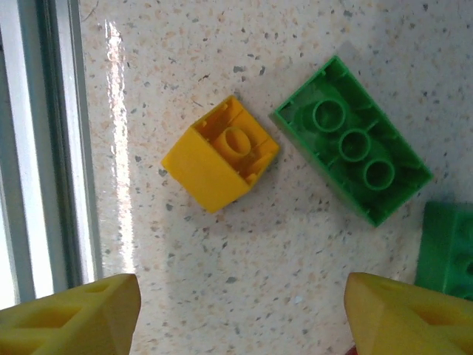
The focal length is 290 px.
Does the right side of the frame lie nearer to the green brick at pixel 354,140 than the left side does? Yes.
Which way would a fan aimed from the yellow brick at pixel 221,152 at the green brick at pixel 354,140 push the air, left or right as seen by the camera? Right.
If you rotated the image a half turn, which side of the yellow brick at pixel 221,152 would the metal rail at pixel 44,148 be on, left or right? Right.
